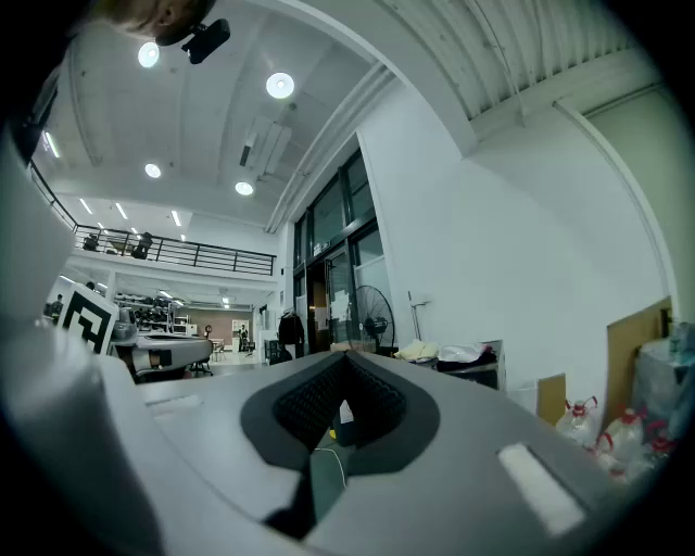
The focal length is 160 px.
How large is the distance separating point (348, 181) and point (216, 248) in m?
4.74

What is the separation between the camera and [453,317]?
1.18 metres

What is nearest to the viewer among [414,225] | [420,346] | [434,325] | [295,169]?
[420,346]

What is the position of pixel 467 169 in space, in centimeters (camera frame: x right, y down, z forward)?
(107.7, -92.7, 113.5)

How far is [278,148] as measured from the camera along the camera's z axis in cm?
336.7

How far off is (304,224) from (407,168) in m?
3.88

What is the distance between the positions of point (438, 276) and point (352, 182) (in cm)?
290.2

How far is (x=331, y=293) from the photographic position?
10.502ft

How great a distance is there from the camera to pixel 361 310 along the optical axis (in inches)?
93.82

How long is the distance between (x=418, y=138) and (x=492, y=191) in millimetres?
1161

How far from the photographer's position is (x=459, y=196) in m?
1.20

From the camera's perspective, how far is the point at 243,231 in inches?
212.87

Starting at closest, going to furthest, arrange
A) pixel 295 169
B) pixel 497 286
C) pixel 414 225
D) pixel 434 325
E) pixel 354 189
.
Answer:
pixel 497 286
pixel 434 325
pixel 414 225
pixel 354 189
pixel 295 169

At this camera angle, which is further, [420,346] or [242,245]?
[242,245]

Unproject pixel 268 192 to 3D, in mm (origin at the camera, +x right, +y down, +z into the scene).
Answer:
(-2635, -2701, 4890)

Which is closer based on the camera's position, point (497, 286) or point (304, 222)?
point (497, 286)

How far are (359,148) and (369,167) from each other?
1.46 meters

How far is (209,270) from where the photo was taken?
4.22 meters

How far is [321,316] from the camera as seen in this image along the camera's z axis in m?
3.67

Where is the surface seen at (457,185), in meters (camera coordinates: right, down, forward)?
(0.994, -0.794, 1.214)

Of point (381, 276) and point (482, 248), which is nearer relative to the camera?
point (482, 248)

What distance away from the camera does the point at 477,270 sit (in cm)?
107.3

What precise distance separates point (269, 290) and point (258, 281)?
0.50 m
